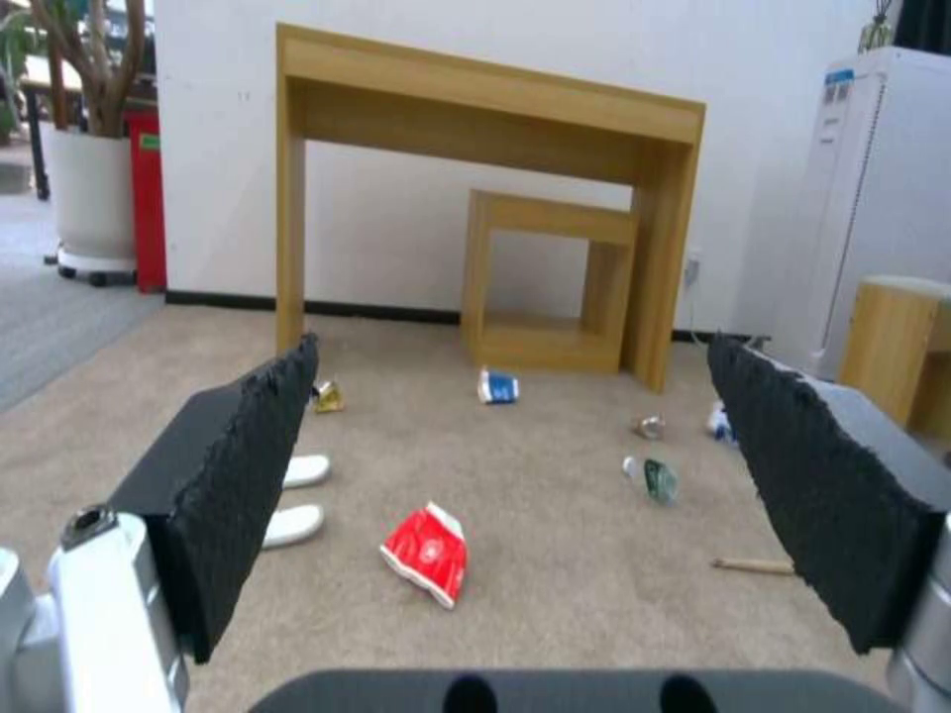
Test: the red snack bag @ x=428, y=549 width greater than 0.07 metres? (Y/N)
Y
whats closer to the camera the blue-white cup @ x=498, y=386 or the small bottle @ x=656, y=478
Tell me briefly.
The small bottle, it seems.
